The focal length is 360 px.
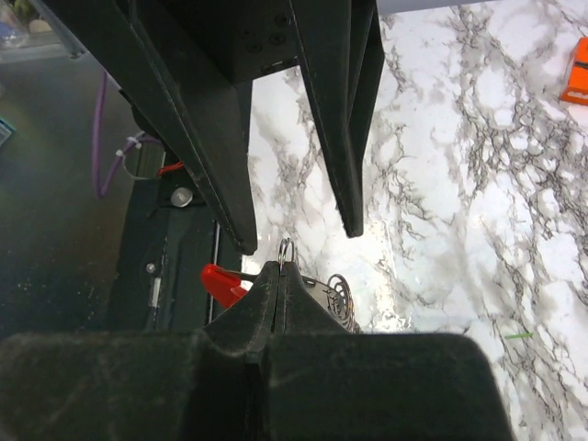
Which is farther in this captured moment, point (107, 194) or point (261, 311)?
point (107, 194)

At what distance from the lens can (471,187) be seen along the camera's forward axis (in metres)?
0.44

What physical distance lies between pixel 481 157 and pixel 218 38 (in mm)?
420

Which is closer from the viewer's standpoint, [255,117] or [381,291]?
[381,291]

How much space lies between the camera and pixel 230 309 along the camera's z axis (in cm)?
9.5

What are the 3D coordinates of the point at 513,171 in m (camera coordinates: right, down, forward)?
(0.269, -0.064, 0.445)

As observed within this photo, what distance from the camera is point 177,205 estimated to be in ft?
1.57

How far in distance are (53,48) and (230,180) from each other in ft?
2.53

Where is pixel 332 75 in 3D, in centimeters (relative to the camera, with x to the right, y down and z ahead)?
(1.0, -4.1, 10.1)

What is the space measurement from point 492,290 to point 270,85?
16.67 inches

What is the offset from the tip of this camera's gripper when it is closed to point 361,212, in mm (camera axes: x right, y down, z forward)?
(28, -23, -25)

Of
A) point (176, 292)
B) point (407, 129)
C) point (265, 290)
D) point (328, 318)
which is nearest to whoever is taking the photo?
point (328, 318)

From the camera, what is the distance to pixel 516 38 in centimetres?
54.6

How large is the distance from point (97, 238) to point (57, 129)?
9.43 inches

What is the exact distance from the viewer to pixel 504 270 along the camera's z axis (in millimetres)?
391

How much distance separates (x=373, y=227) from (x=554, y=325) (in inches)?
8.22

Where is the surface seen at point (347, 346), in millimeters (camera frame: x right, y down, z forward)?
(5, 11, 33)

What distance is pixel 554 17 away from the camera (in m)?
0.56

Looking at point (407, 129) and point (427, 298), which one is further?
point (407, 129)

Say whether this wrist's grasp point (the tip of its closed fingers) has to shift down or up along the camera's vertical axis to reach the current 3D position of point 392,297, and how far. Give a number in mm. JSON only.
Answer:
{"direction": "down", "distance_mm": 62}

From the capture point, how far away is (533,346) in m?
0.35

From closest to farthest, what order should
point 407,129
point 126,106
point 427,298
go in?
point 427,298 → point 407,129 → point 126,106

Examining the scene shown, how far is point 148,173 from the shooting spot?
1.690 feet

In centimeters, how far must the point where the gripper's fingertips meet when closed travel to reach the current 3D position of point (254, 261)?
29.1

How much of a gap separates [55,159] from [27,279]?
0.642 ft

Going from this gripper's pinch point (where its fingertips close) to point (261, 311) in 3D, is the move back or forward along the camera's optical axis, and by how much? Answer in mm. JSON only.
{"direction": "back", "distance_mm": 58}

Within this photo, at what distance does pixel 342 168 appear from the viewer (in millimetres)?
113
